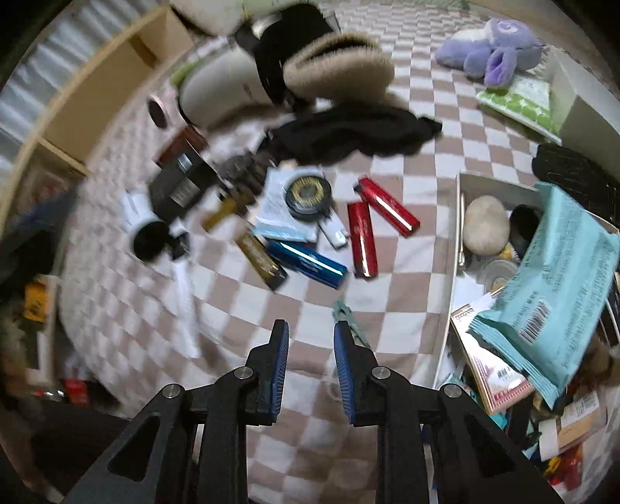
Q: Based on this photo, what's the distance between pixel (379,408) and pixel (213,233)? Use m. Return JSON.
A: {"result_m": 0.287}
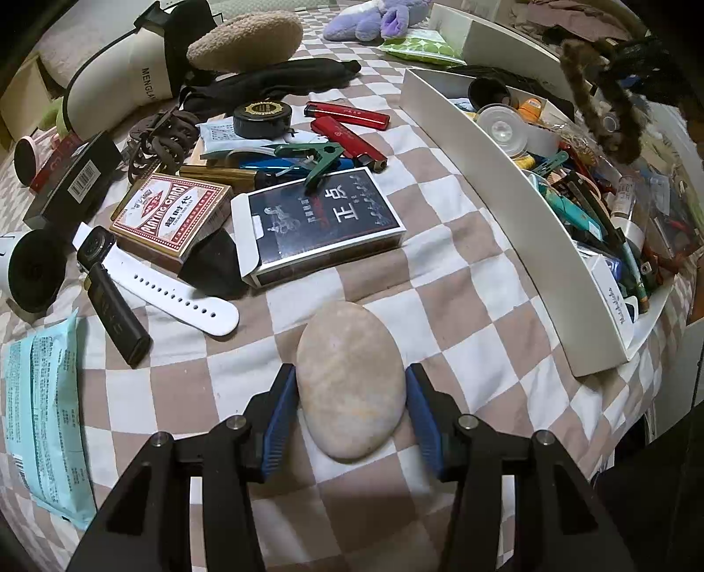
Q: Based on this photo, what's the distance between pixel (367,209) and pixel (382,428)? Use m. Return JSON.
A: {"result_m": 0.114}
